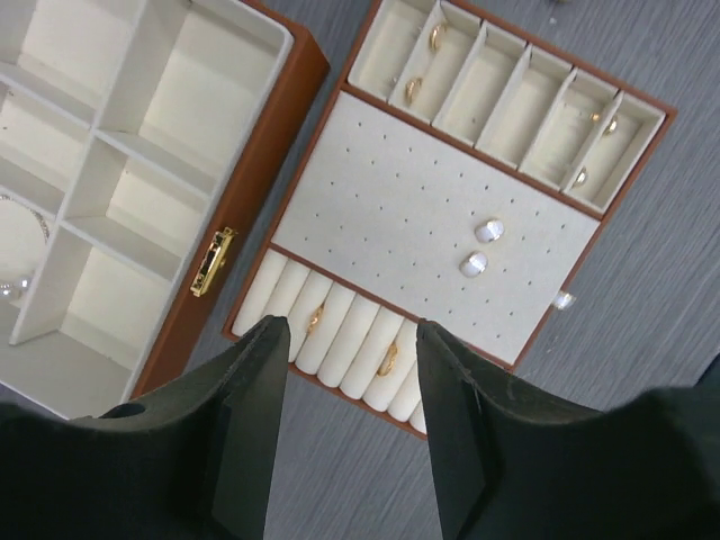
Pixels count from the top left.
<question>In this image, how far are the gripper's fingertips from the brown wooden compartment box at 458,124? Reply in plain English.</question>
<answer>Straight-line range from the fingertips to the brown wooden compartment box at 458,124: 0.143 m.</answer>
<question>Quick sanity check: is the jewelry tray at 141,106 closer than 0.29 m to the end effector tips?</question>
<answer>Yes.</answer>
